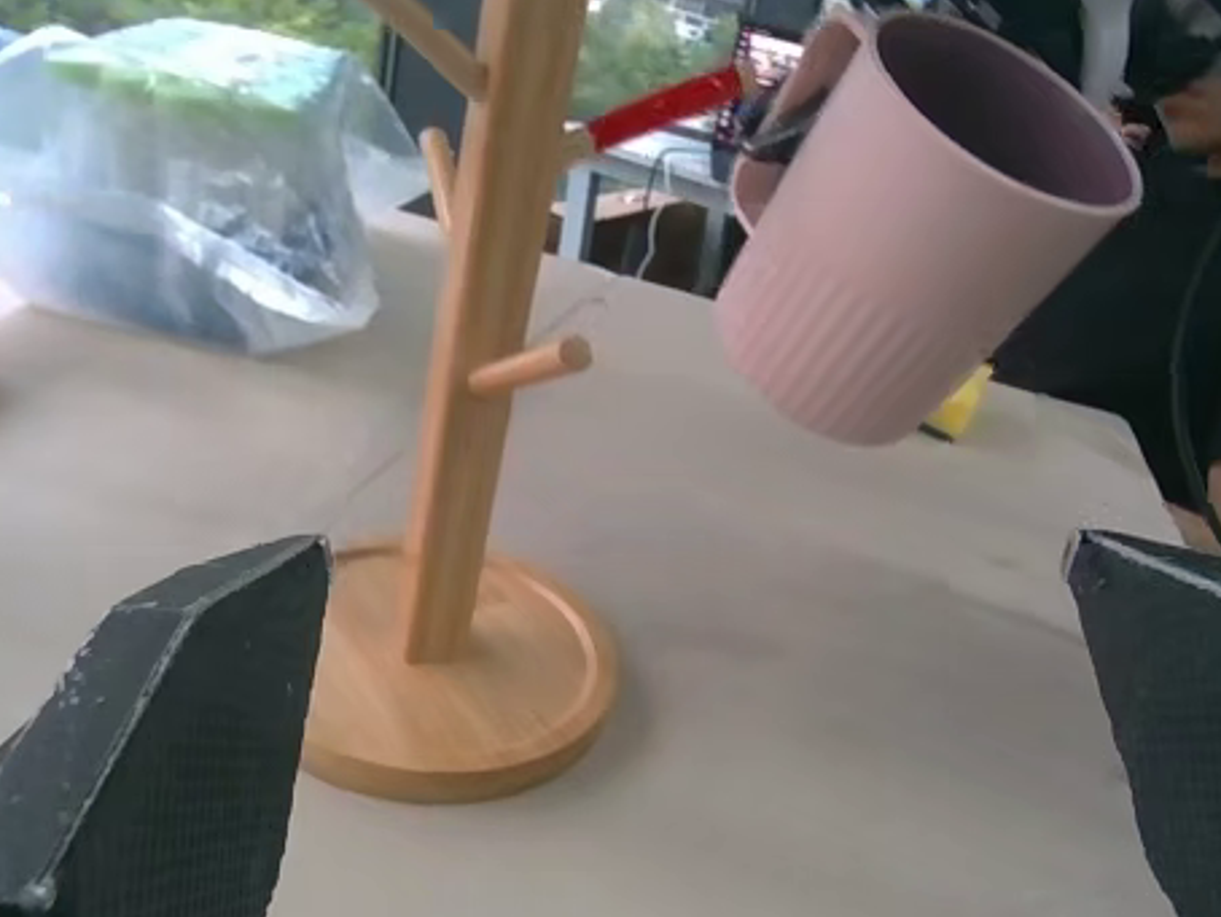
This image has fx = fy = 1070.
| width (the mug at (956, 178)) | 0.120 m |
